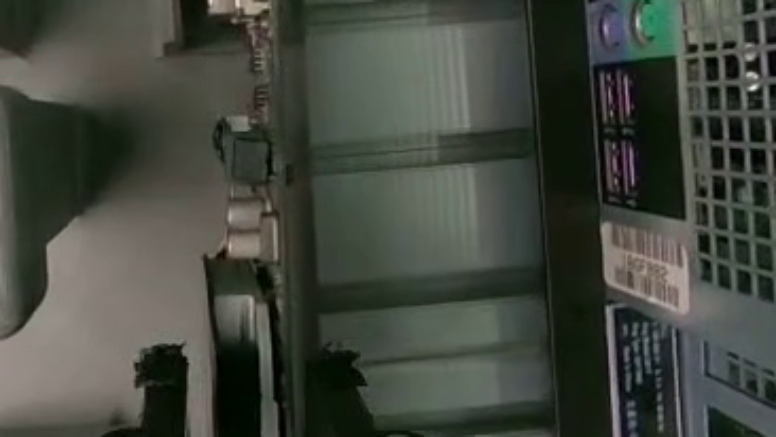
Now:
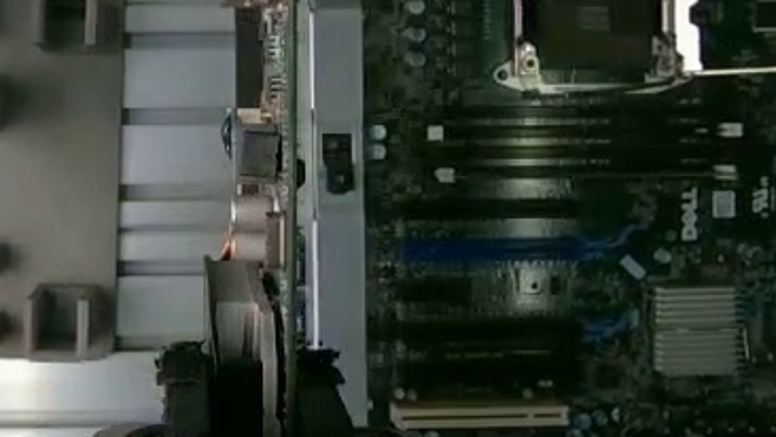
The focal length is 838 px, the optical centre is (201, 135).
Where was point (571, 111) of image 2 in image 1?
out of view
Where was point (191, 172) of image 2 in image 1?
[446, 255]
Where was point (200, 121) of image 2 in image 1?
[456, 161]
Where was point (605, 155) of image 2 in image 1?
out of view
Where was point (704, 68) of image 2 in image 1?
out of view
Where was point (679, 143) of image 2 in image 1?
out of view
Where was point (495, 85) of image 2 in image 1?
out of view
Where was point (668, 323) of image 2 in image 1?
out of view
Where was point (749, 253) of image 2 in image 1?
out of view
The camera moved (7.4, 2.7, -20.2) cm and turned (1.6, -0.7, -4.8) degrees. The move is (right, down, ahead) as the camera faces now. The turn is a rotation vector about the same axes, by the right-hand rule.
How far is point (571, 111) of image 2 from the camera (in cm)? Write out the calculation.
Same point in image 1: out of view, so can't triangulate
Depth by eye: about 42.1 cm
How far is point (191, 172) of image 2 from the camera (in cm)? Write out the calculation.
Same point in image 1: (446, 255)
Lens distortion: small
Corrected for the turn = (446, 255) rotated by (-1.6, 0.7, 4.8) degrees = (446, 300)
Disparity in x = 446 - 191 = 255 px
Pixels from centre = 446 - 201 = 245 px
Depth = (focal length * move right - pixels from centre * move ahead) / disparity = (838 * 7.4 - 245 * (-20.2)) / 255 = (6201.2 - (-4949)) / 255 = 11150.2 / 255 = 43.7 cm
